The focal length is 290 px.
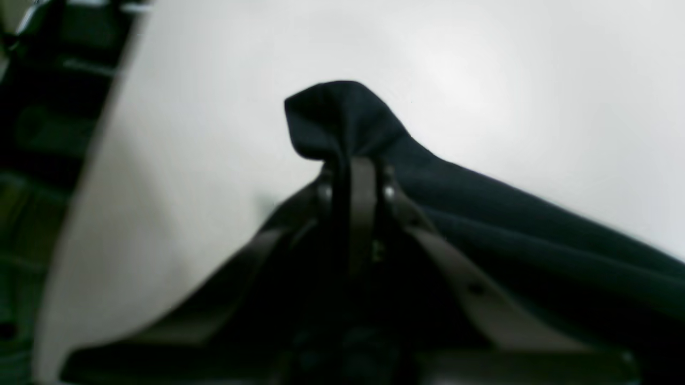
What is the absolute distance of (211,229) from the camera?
0.190 m

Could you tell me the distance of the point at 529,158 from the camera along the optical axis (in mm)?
181

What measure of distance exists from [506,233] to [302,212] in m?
0.125

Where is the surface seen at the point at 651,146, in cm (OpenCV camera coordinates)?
(18.6, -3.0, 17.5)

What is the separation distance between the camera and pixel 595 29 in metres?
0.191

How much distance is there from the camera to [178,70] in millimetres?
213

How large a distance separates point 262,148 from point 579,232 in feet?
0.650

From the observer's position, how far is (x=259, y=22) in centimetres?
21.6

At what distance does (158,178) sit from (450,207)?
0.633 ft

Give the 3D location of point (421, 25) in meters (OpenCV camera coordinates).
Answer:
(0.052, -0.120, 0.204)

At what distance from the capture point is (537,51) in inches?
7.58

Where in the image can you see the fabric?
(343,121)

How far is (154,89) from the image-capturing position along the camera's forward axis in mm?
211

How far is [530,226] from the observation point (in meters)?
0.163

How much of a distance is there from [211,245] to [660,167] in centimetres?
28.3
